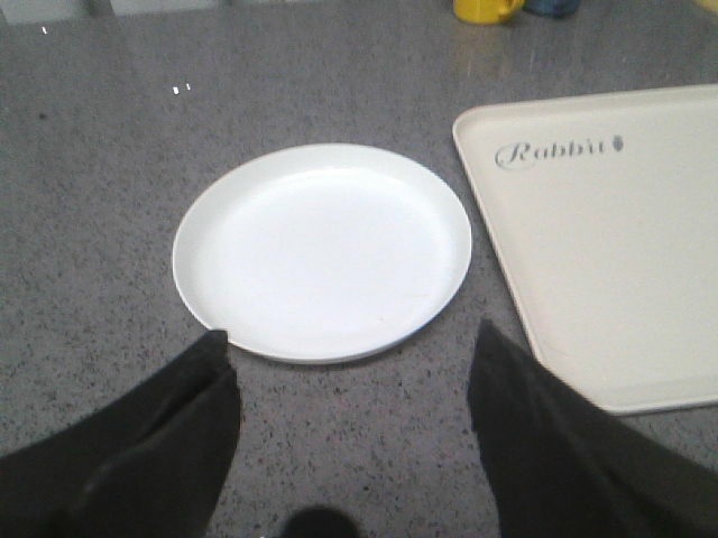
[request] How much more distant from the viewpoint is the spot at pixel (352, 59) than the spot at pixel (103, 434)?
[a] 288 mm
[b] 744 mm
[c] 463 mm
[reply] c
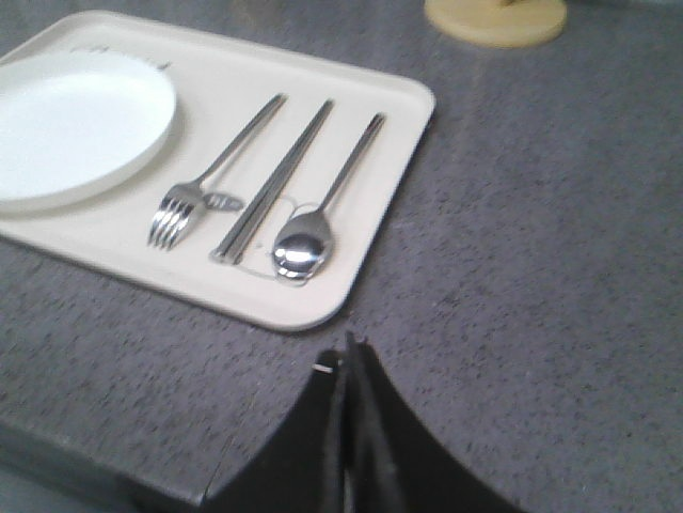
[request] How much more distant from the viewpoint is the spot at pixel (184, 75) than the spot at pixel (141, 340)?
[a] 128 mm
[b] 183 mm
[c] 62 mm
[d] 89 mm
[reply] b
